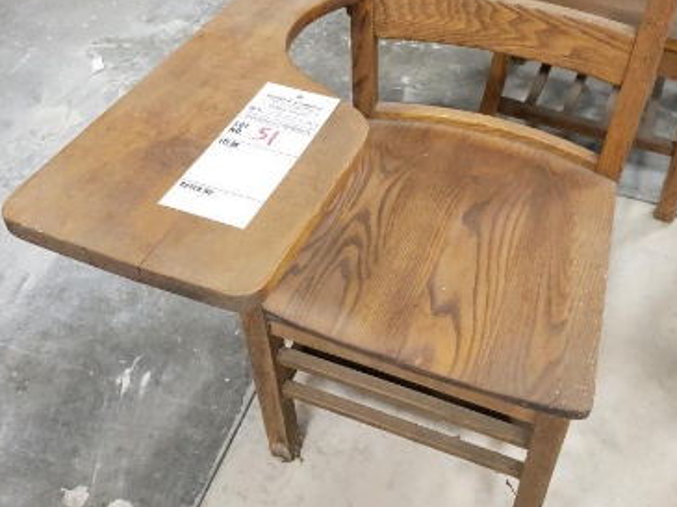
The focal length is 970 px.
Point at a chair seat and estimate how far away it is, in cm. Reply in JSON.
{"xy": [460, 264], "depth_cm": 113.2}
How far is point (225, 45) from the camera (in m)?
1.080
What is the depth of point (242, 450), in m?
1.441
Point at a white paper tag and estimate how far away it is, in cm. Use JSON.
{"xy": [251, 156], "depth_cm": 96.2}
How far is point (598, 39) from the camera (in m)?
1.144
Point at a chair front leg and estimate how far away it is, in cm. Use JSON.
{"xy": [271, 387], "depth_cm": 127.1}
